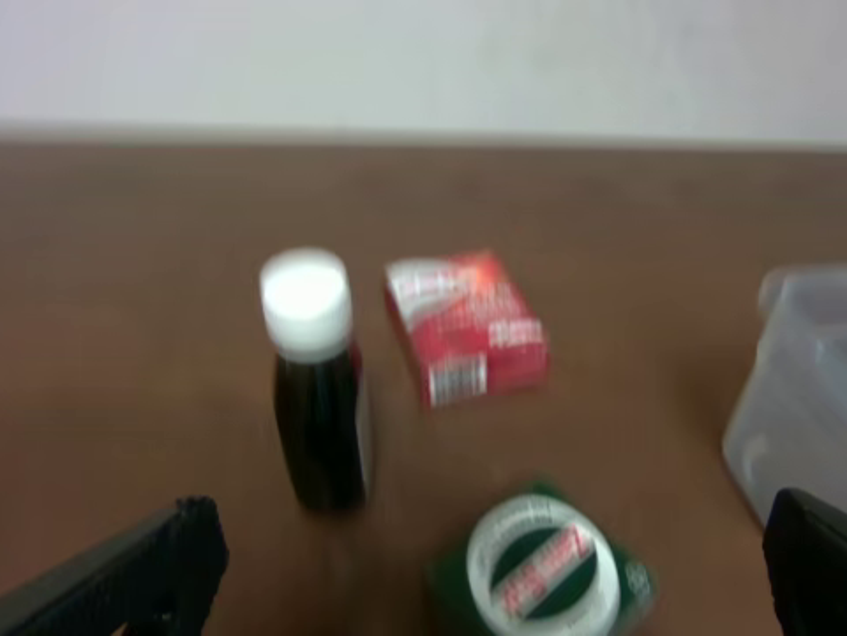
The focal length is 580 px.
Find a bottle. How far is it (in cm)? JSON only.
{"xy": [306, 294], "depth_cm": 20.1}
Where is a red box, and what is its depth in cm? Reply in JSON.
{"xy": [470, 324], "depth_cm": 30.9}
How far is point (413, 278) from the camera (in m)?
0.338
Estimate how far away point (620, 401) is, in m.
0.318
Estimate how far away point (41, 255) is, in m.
0.392
